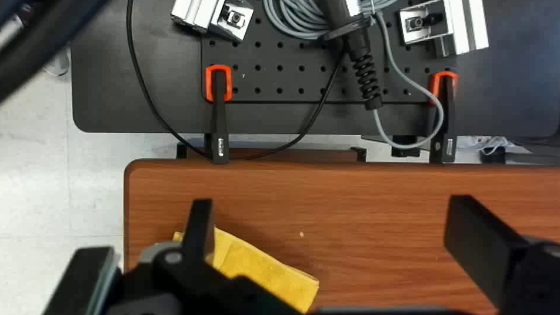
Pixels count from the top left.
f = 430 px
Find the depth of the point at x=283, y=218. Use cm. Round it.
49 centimetres.
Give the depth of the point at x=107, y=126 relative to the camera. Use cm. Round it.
48 centimetres.
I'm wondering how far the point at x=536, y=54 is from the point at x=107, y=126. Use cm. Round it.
54 centimetres.
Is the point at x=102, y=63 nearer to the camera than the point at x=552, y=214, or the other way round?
The point at x=102, y=63.
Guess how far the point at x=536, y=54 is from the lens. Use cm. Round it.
57 centimetres.
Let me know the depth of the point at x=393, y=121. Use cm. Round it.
54 centimetres.
